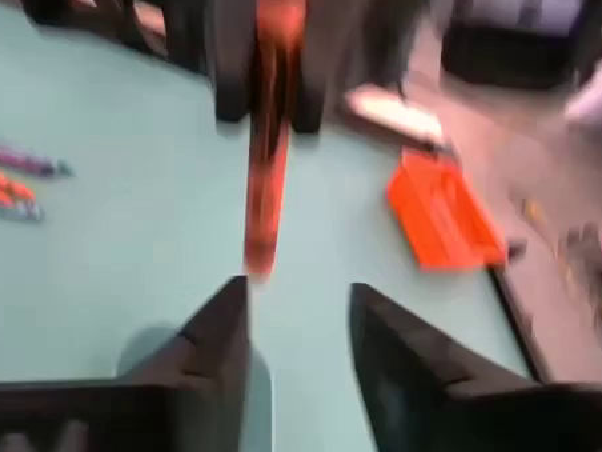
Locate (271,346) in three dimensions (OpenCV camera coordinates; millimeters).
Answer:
(-26, 103, 371)

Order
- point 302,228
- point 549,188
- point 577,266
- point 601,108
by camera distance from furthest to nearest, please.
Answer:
point 601,108
point 549,188
point 577,266
point 302,228

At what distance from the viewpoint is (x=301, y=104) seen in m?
0.09

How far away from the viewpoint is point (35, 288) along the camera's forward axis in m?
0.29

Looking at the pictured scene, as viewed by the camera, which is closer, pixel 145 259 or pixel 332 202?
pixel 145 259

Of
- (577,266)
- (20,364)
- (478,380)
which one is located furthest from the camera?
(577,266)

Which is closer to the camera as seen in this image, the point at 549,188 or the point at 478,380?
the point at 478,380

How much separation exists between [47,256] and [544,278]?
2.66 metres

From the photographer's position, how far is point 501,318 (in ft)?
1.84

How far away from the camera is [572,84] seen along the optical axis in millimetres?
165

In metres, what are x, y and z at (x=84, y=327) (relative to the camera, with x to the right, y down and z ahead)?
(-0.156, 0.073, 0.299)

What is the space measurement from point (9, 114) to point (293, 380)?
1.123ft

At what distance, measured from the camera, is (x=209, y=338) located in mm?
72

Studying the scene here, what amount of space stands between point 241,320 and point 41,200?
1.068 feet

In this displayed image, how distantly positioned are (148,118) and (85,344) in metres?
0.26

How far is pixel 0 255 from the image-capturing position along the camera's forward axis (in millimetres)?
296

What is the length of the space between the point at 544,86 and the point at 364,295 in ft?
0.39

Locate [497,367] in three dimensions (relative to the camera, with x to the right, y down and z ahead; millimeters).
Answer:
(30, 22, 68)

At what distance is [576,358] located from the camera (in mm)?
2187

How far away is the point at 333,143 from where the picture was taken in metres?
0.60

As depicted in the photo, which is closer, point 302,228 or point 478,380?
point 478,380

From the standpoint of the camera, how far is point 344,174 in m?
0.57

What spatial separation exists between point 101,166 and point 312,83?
353 mm
